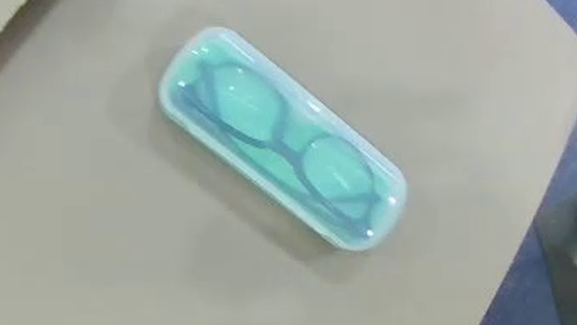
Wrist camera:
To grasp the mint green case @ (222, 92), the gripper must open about 6.0 cm.
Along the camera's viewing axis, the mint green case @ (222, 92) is 33.5 cm out.
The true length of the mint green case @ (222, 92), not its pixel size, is 15.8 cm.
